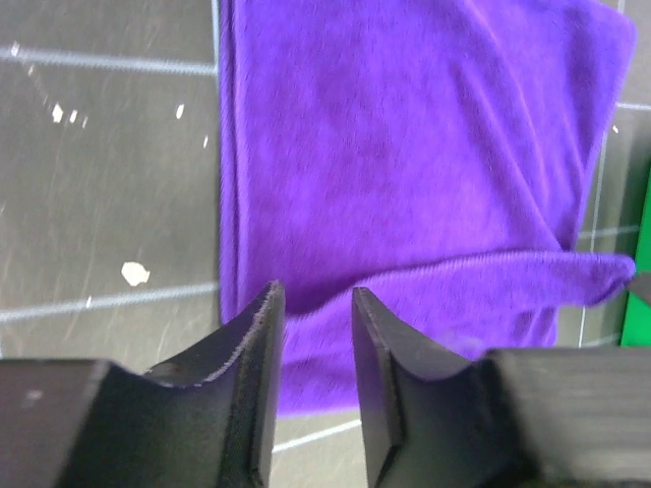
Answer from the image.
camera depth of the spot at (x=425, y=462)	6 cm.
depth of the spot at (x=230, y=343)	9 cm.
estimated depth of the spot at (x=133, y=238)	19 cm.
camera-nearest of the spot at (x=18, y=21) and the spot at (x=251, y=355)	The spot at (x=251, y=355).
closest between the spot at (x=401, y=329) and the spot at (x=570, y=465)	The spot at (x=570, y=465).
